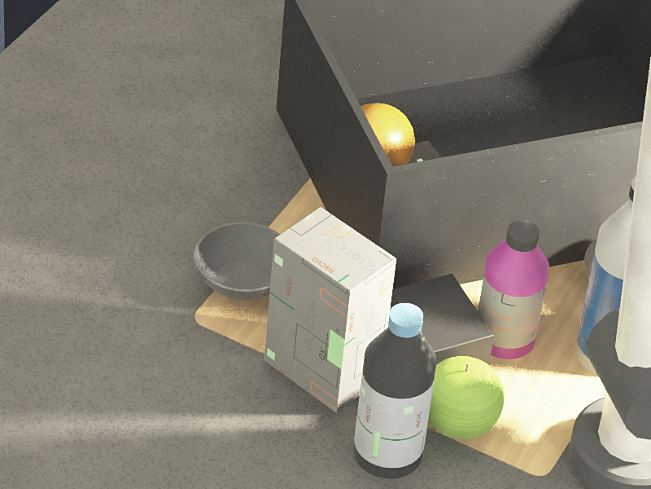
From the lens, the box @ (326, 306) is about 2.24 m away.
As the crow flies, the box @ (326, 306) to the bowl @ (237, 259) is 0.23 m.
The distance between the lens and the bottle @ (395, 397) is 2.19 m.
